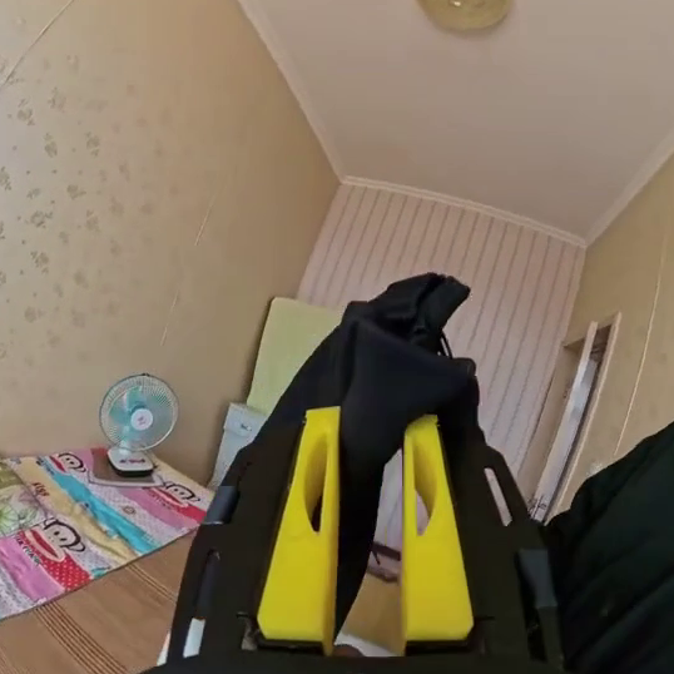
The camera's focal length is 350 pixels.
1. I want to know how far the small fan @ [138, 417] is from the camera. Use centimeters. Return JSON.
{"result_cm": 165.6}
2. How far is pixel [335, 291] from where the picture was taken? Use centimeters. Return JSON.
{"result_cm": 379.0}
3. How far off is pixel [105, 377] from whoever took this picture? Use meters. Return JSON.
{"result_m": 1.820}
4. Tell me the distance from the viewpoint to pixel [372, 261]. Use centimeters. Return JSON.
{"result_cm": 380.4}
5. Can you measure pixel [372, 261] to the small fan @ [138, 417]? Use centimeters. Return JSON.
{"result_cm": 283.5}
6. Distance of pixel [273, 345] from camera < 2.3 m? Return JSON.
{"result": false}
